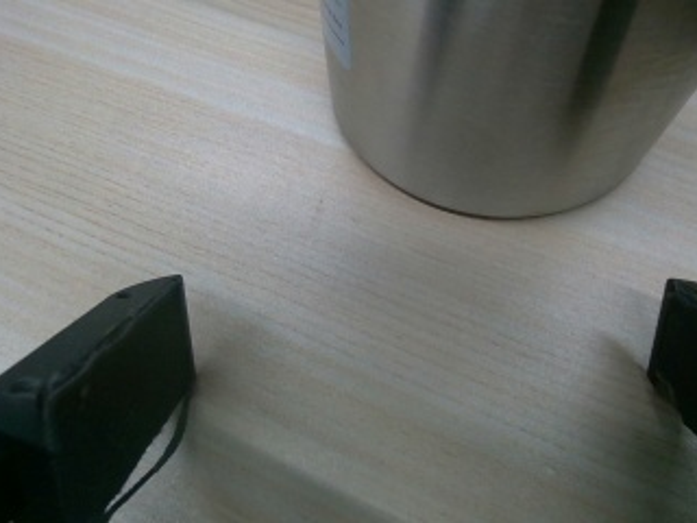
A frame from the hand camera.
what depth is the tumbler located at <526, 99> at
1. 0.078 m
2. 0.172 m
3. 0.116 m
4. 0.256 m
1.
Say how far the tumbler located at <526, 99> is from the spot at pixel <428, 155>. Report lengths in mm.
25 mm
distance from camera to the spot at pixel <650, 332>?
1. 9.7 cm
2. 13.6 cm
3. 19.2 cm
1.
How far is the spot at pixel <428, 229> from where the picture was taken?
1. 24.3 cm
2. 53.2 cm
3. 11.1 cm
3.
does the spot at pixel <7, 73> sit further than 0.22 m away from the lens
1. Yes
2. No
2.
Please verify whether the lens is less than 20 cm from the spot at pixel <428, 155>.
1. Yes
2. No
1.
